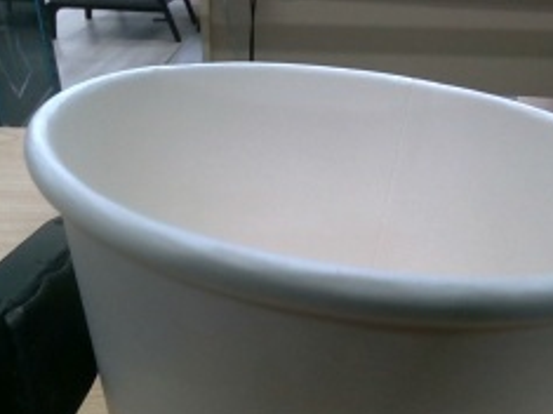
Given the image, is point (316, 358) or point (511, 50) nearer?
point (316, 358)

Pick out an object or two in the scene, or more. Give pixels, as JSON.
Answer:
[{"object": "cup", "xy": [356, 274]}]

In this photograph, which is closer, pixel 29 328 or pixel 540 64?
pixel 29 328

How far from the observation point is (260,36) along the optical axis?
1.408 m

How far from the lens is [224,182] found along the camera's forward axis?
107 mm

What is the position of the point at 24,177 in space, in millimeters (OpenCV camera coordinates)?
(-142, -17, 291)

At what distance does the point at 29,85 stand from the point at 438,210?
191.5cm

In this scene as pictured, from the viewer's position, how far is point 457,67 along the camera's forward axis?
143.8cm

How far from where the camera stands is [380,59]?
143.3cm

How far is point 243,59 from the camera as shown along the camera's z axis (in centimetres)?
144.2

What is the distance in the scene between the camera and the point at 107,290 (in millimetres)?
55

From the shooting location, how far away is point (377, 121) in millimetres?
116

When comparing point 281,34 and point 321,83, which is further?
point 281,34

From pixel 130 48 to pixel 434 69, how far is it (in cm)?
210.3

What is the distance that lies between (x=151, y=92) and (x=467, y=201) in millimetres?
65

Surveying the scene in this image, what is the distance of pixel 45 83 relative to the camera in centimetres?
190.1

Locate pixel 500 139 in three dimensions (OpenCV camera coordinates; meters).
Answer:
(0.043, -0.013, 0.097)

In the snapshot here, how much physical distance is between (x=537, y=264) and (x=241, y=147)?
0.061 metres
